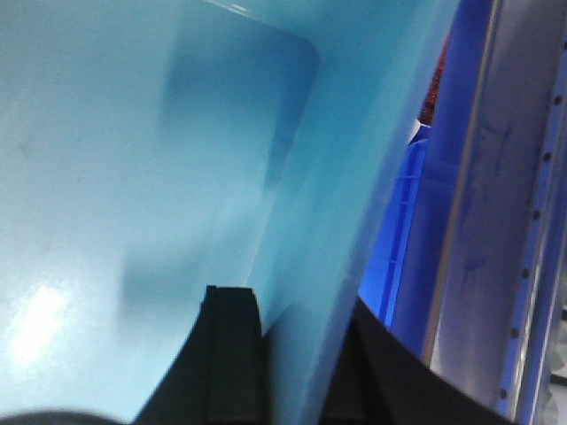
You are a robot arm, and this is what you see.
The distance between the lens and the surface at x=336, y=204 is 100 mm.
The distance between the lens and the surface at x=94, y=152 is 178 mm.
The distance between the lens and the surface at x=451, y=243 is 232 mm.
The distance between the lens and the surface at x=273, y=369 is 87 mm.
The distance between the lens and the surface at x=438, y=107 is 254 mm.
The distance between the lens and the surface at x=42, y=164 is 175 mm.
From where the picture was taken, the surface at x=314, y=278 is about 96 mm away.
